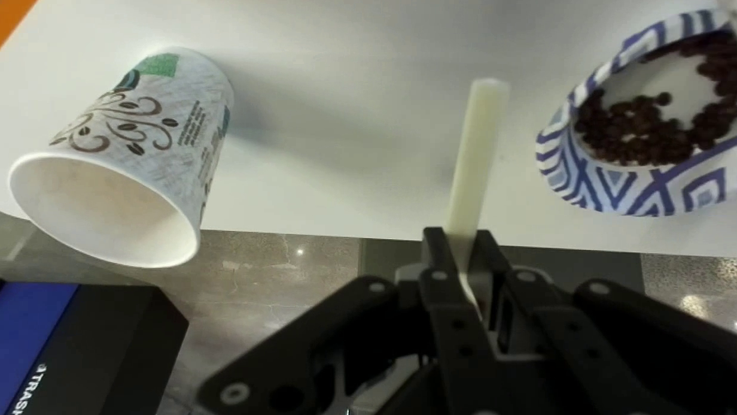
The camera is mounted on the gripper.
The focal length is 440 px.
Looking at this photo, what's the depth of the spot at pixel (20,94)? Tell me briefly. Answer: Around 316 mm.
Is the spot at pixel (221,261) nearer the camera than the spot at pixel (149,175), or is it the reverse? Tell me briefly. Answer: Pretty sure it's the spot at pixel (149,175).
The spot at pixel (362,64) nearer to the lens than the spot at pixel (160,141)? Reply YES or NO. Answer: NO
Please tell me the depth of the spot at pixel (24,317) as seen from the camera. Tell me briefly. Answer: I'd estimate 2091 mm.
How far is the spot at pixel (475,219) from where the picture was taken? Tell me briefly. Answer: It's roughly 169 mm from the lens.
